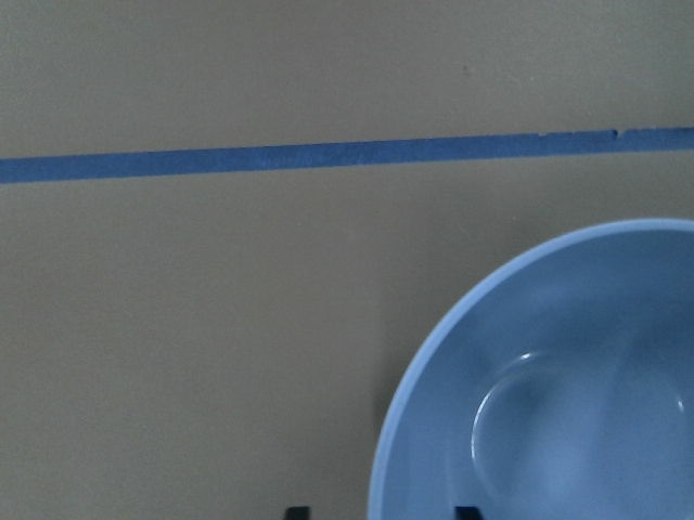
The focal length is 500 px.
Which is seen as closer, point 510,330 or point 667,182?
point 510,330

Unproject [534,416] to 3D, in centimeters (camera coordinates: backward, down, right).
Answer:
(-18.7, 5.8, 7.0)

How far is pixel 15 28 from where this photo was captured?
203 mm

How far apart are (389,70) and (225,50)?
6.8 cm

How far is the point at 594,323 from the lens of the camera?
0.183 m

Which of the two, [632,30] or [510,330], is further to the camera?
[632,30]

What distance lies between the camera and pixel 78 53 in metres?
0.203

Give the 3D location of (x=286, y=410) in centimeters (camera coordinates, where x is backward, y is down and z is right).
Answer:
(-19.6, 5.8, -2.3)

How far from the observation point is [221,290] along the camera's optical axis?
0.198 meters

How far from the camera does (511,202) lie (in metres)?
0.203

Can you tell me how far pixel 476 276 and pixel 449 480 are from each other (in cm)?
7.7

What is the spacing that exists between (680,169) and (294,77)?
0.162m

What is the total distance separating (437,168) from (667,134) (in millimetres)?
96

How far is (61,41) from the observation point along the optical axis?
203mm

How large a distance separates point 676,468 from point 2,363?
0.845ft

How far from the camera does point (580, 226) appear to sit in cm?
20.2

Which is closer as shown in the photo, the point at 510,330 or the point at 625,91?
the point at 510,330

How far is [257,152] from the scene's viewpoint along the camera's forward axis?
0.202m

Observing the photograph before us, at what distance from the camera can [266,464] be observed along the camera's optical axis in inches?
7.68

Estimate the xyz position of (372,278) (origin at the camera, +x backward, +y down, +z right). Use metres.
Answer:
(-0.200, 0.007, 0.010)

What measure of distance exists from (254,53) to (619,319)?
0.174 meters
